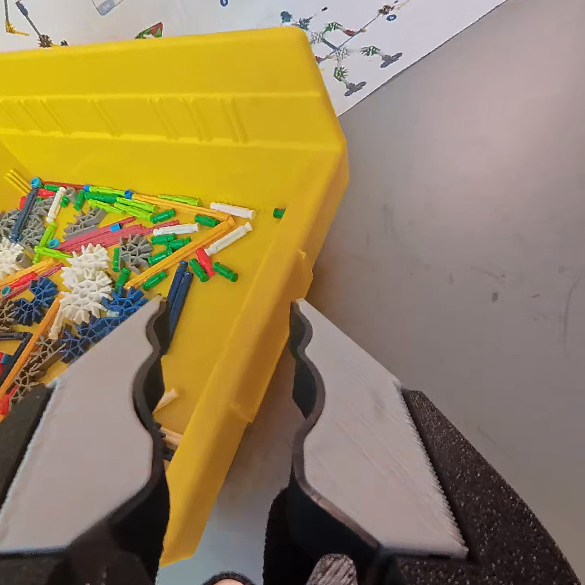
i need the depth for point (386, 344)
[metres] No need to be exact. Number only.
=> 0.21
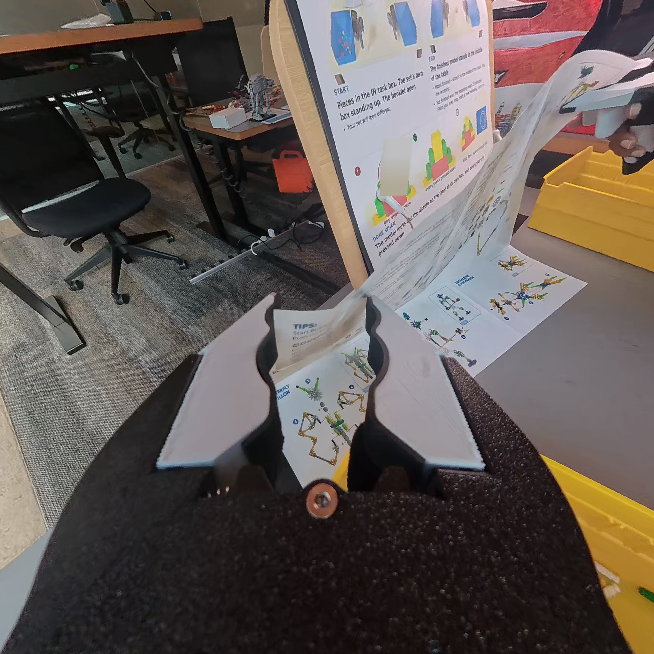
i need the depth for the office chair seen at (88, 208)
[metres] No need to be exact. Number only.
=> 1.36
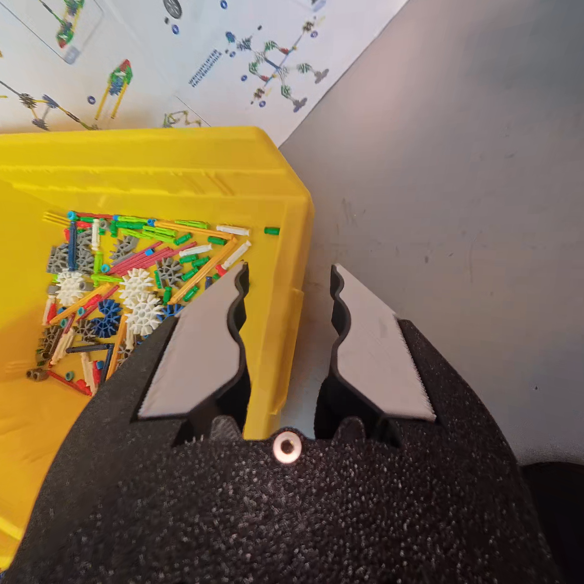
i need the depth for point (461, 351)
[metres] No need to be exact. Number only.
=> 0.17
